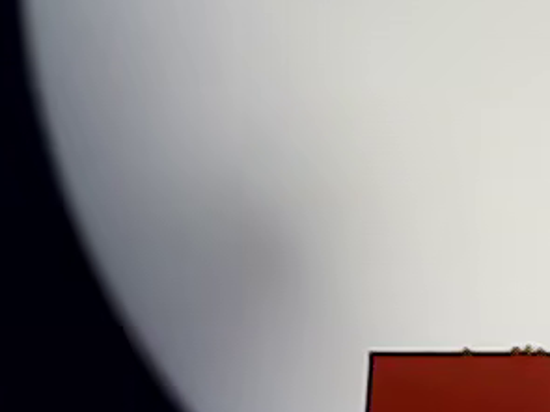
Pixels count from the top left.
Depth to point 357,235, please. ~213 mm
How far does the camera sit from point 327,250? ~213 mm
What's the range from the camera to point 522,280? ~208 mm
